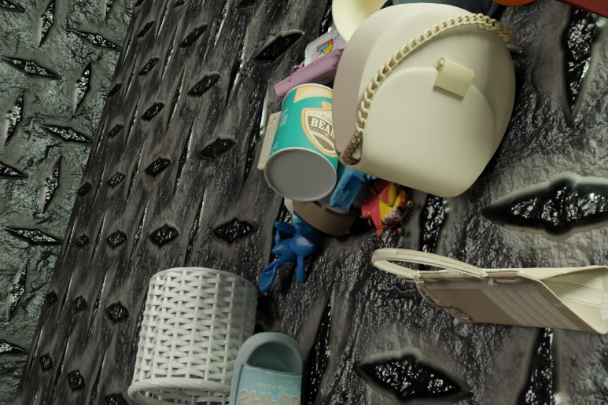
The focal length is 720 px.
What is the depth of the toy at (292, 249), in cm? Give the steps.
Endpoints: (292, 211), (270, 287)
Actual size ≈ 12.4 cm
Size in the image = √((292 − 270)² + (287 − 211)²) = 79 px
Depth = focal length × actual size / size in the image = 720 × 12.4 / 79 = 113.0 cm
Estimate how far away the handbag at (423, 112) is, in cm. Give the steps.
Endpoints: (427, 2), (427, 193)
Actual size ≈ 22.1 cm
Size in the image = 193 − 2 = 191 px
Depth = focal length × actual size / size in the image = 720 × 22.1 / 191 = 83.3 cm
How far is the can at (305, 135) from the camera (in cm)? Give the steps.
Endpoints: (304, 83), (304, 201)
Actual size ≈ 16.9 cm
Size in the image = 201 − 83 = 118 px
Depth = focal length × actual size / size in the image = 720 × 16.9 / 118 = 103.1 cm
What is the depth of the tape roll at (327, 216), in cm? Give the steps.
Endpoints: (290, 206), (355, 220)
Actual size ≈ 9.8 cm
Size in the image = √((355 − 290)² + (220 − 206)²) = 66 px
Depth = focal length × actual size / size in the image = 720 × 9.8 / 66 = 106.9 cm
